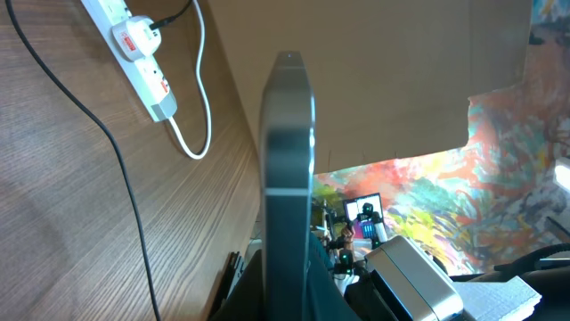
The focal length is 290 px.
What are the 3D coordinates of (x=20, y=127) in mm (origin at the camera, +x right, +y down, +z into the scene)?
(-255, -32, 274)

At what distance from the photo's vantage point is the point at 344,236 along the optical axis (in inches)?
94.57

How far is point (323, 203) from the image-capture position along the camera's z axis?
8.716 feet

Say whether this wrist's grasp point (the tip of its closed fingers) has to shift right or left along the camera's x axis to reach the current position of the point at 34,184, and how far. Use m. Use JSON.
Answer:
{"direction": "left", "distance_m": 0.243}

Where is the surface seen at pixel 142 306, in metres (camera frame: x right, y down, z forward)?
(-0.190, 0.193, 0.381)

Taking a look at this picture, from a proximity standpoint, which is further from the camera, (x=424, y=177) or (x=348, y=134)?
(x=424, y=177)

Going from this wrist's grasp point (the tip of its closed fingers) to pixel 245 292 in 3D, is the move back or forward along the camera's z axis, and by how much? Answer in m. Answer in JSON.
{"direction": "back", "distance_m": 0.031}

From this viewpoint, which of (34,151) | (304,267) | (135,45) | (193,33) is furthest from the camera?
(193,33)

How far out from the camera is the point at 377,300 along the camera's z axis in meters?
0.183

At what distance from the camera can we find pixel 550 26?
2.158 m

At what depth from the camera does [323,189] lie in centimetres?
268.3

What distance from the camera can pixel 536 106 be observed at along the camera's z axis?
7.848 ft

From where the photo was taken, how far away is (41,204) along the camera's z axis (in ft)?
0.919

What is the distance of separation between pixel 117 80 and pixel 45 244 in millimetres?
234

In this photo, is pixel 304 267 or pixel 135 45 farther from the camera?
pixel 135 45

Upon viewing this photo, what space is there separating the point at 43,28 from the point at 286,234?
40.1cm

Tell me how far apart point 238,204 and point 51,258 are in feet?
1.553

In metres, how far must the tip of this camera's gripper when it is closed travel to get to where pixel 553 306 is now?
0.162

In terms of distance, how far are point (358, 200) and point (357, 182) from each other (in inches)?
6.56

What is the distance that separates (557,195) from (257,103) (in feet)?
10.543

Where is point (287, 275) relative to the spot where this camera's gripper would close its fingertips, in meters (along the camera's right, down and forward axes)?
(0.001, -0.009, -0.032)

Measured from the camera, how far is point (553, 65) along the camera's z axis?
2265 millimetres

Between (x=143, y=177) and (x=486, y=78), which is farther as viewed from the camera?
(x=486, y=78)

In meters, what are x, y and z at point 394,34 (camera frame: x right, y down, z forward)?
(0.293, -0.341, 0.773)

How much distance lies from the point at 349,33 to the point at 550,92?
8.388 feet

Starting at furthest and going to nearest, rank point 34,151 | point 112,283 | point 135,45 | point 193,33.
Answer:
point 193,33 → point 135,45 → point 112,283 → point 34,151

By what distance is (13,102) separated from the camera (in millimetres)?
272
